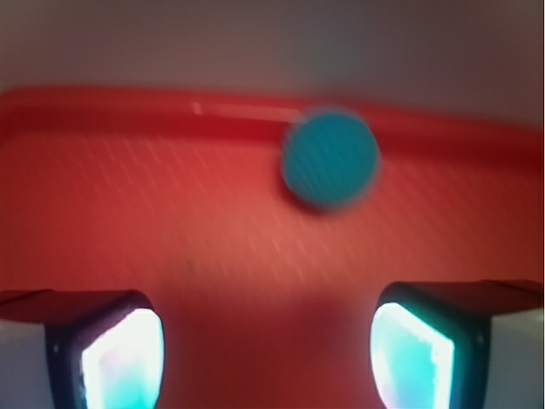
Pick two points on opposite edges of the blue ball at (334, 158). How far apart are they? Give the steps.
Real size ≈ 4.6 cm
Endpoints: (282, 158), (380, 158)
Size in pixels = 380 - 282 = 98 px
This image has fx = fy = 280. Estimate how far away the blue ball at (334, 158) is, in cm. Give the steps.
Depth = focal length * real size / size in pixels = 280 * 4.6 / 98 = 13.1 cm
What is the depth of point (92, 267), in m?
0.132
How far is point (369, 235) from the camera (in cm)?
14.3
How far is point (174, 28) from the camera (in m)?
0.158
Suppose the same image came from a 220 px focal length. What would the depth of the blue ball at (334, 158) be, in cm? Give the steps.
Depth = focal length * real size / size in pixels = 220 * 4.6 / 98 = 10.3 cm
